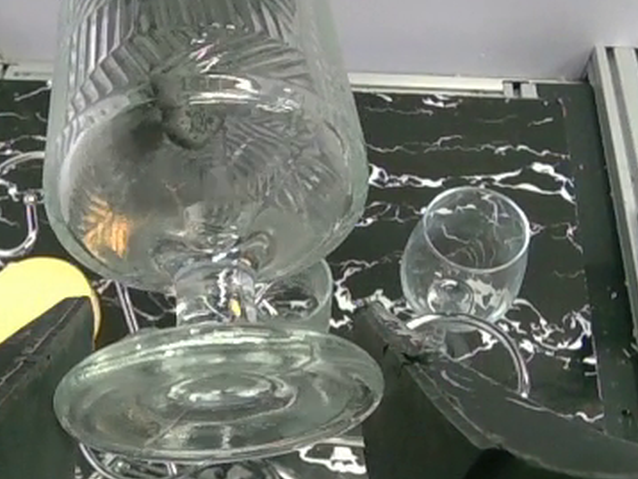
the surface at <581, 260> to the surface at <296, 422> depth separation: 0.573 m
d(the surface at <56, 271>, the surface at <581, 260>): 0.472 m
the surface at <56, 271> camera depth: 0.599 m
